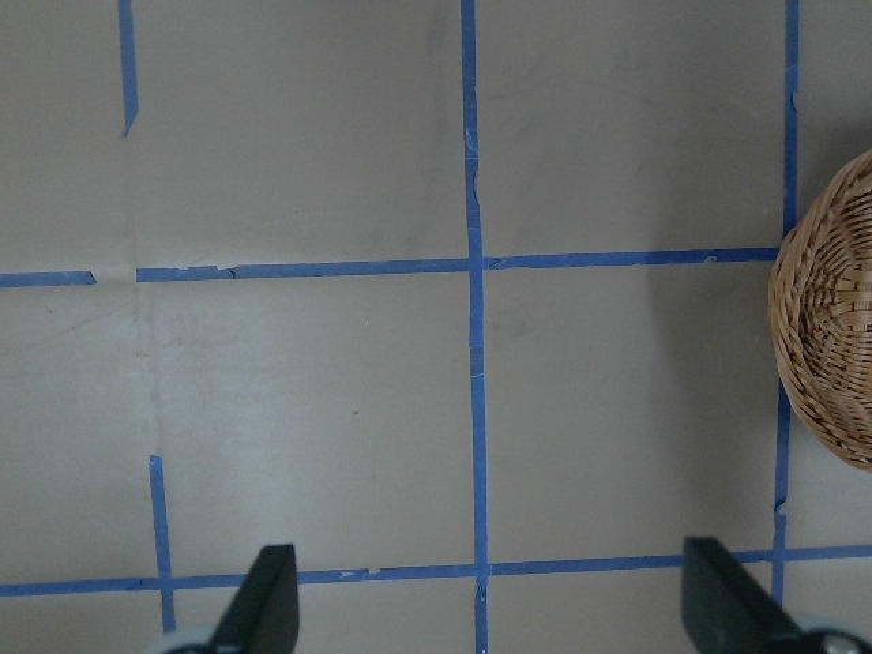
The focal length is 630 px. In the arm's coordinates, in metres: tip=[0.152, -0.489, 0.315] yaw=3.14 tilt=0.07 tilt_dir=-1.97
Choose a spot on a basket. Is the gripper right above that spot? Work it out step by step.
Basket: pixel (822, 273)
Where the gripper would land: (444, 386)
Gap right in the image ~ 0.275 m
Gap up in the image ~ 0.076 m
Image right, in the arm's axes = (cos(yaw), sin(yaw)) = (cos(3.14), sin(3.14)) = (-1.000, 0.002)
Image up, in the arm's axes = (-sin(yaw), cos(yaw)) = (-0.002, -1.000)
Move = gap right * image right + gap up * image up = 0.275 * (-1.000, 0.002) + 0.076 * (-0.002, -1.000) = (-0.275, -0.075) m
Target = tip + move = (0.152, -0.489) + (-0.275, -0.075) = (-0.123, -0.564) m
Distance to move = sqrt((-0.275)**2 + (-0.075)**2) = 0.285 m
Lined up (within 0.02 m)? 0.285 >= 0.02, so no
